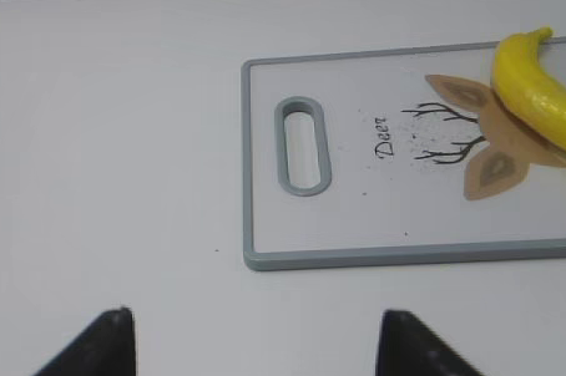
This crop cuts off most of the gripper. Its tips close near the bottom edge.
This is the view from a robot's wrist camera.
What's the fingertip-to-target distance if the target is the board near x=389, y=250?
0.306 m

